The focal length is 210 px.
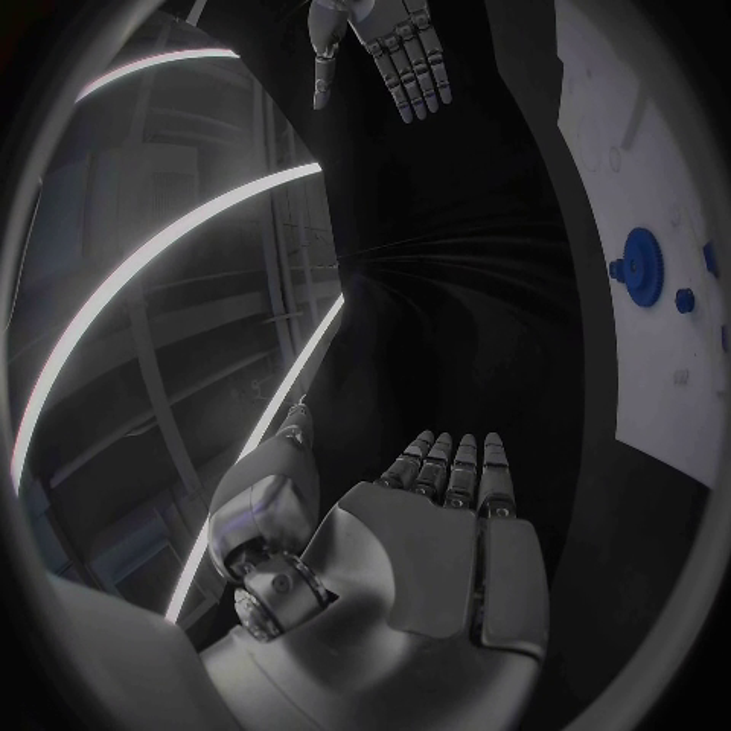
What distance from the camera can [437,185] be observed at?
730 mm

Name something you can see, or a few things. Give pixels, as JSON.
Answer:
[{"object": "board", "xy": [640, 137]}]

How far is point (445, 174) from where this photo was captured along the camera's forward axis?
2.242 feet
